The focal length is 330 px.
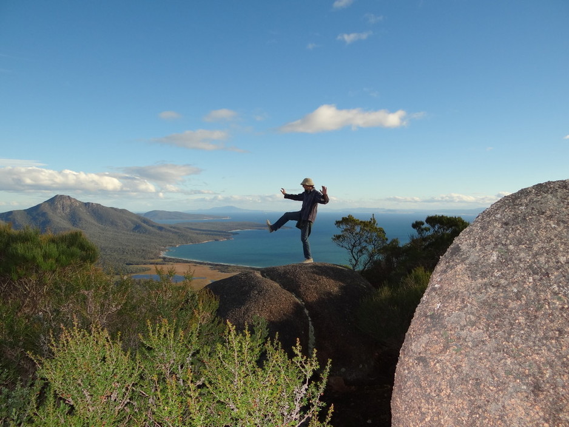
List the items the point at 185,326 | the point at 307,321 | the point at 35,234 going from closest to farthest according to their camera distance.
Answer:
the point at 185,326 → the point at 307,321 → the point at 35,234

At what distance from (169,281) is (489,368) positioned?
7720 mm

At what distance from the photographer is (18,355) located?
761 cm

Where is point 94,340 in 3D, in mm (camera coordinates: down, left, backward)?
(2224, 3318, -5855)

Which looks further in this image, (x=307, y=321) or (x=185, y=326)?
(x=307, y=321)

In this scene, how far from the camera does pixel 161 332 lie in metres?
5.56

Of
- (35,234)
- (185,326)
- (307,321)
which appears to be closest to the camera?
(185,326)

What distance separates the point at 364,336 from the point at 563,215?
335 inches

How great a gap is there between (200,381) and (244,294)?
6499 mm

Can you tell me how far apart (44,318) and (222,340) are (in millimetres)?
4545

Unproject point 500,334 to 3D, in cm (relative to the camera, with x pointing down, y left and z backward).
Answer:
(151, -270, -418)

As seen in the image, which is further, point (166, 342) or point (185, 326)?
point (185, 326)

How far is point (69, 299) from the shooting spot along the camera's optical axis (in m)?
8.77

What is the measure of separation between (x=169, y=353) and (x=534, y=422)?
17.0 feet

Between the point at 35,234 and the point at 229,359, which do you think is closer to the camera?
the point at 229,359

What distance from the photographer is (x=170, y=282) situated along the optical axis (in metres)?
9.42

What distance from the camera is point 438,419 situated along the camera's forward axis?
4184mm

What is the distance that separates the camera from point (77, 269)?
13734 millimetres

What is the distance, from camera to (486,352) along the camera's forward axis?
4164mm

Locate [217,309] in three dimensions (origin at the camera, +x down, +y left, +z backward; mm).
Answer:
(3301, 2301, -11484)

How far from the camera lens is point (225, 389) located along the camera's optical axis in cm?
472

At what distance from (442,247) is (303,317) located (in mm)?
9722

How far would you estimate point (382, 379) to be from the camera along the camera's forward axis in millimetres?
10914
